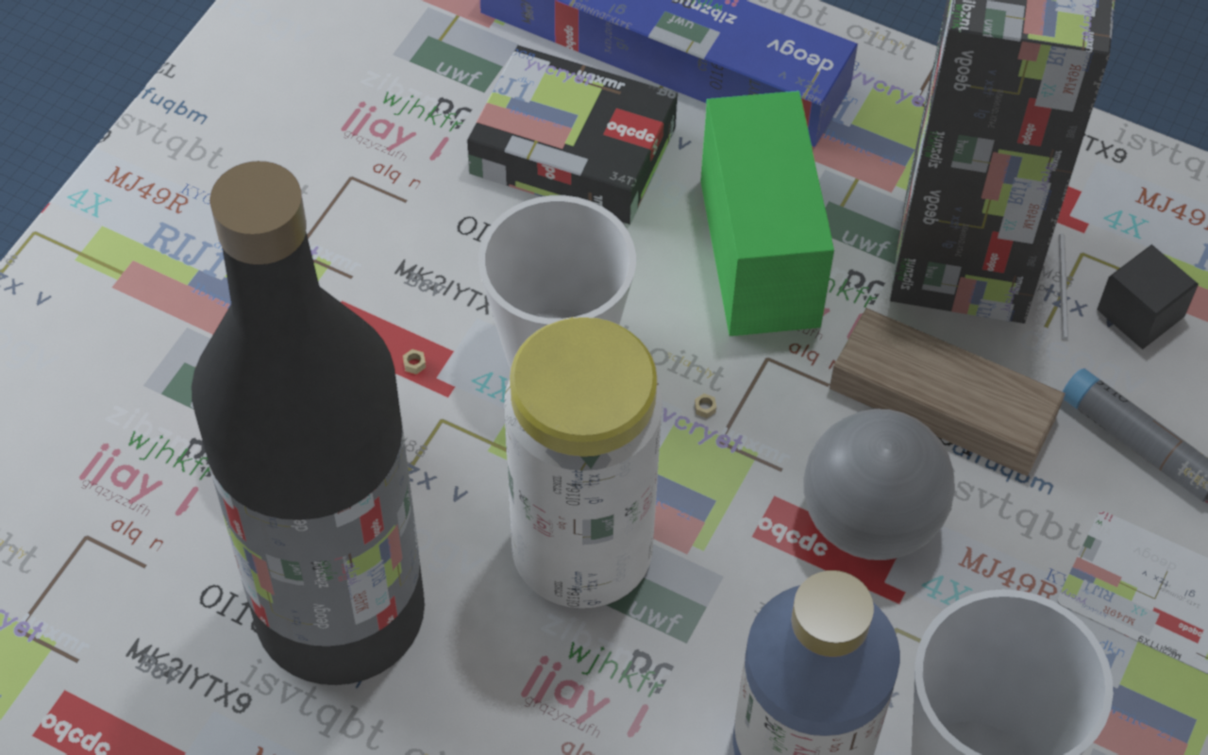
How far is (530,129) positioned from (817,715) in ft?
1.198

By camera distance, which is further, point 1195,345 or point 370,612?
point 1195,345

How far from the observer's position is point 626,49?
3.667ft

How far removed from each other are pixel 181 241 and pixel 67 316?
0.068m

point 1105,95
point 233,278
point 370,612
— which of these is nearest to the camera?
point 233,278

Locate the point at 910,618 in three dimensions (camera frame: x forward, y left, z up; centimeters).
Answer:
(96.6, -13.6, -10.7)

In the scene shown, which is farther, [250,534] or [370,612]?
[370,612]

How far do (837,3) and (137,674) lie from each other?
50.49 inches

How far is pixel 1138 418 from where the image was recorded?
1.002m

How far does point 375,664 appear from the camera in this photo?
939 millimetres

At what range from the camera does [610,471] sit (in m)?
0.861

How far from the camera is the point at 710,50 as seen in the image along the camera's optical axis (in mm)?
1096

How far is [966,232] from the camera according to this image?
0.999 meters

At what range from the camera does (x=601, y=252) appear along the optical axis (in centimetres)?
100.6

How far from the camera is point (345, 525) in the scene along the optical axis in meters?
0.831

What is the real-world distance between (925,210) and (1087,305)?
0.118 m

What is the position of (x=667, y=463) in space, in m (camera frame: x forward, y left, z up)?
(1.007, -0.030, -0.040)
